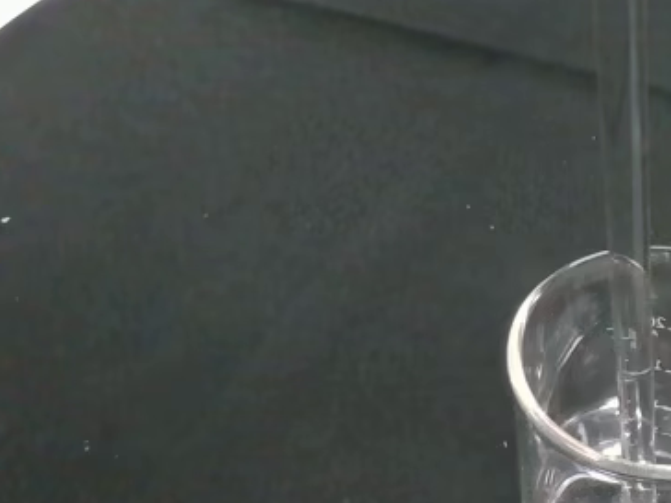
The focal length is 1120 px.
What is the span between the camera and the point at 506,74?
0.492m

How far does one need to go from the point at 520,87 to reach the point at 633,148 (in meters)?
0.063

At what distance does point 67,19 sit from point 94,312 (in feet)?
0.684

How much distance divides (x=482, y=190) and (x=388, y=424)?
0.116m

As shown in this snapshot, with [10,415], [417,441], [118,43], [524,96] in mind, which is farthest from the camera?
[118,43]

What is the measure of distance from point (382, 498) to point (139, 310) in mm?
125

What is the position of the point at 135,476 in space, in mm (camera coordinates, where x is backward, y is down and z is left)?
(-368, 71, 62)

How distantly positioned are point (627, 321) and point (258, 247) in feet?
0.596

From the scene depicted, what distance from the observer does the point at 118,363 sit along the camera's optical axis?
40.4cm

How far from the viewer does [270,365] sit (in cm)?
39.2

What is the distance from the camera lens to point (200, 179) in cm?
46.9

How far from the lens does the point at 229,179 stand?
0.466m

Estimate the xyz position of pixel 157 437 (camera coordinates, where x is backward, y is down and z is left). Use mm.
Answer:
(-378, 60, 57)

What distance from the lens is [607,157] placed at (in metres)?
0.442

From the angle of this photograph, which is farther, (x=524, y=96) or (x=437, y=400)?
(x=524, y=96)

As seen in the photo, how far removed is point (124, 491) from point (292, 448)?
0.053 m

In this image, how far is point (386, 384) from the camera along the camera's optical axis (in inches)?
14.89

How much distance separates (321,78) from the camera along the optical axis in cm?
50.8

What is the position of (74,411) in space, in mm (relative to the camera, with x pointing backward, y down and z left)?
(-391, 53, 86)

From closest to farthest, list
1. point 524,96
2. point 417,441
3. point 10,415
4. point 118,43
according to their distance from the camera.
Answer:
point 417,441
point 10,415
point 524,96
point 118,43

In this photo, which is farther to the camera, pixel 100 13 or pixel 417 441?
pixel 100 13

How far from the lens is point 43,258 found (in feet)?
1.470

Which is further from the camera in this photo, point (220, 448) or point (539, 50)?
point (539, 50)
